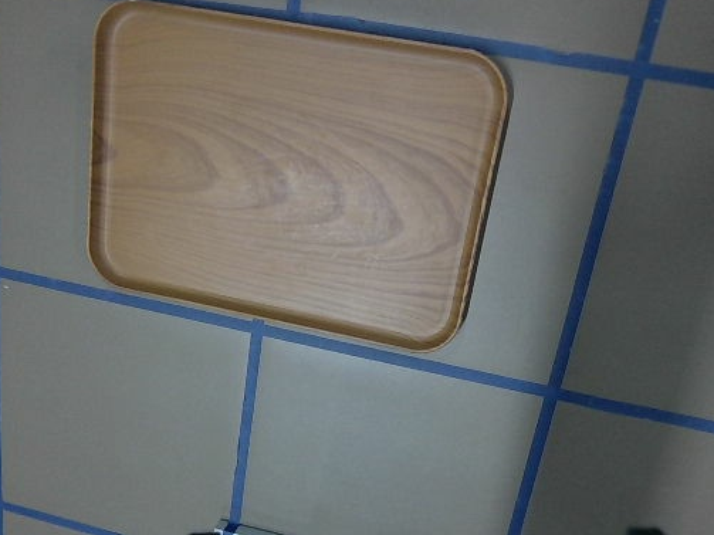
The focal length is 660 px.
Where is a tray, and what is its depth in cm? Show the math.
Position in the image: (290, 173)
Opposite edges: (92, 146), (485, 207)
Span in pixels = sqrt((485 - 92)^2 + (207 - 146)^2) = 398 px
Physical span: about 31.0 cm
Depth = focal length * physical span / span in pixels = 660 * 31.0 / 398 = 51.4 cm
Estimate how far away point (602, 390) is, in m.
0.50
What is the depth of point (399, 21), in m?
0.45
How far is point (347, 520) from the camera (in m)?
0.57
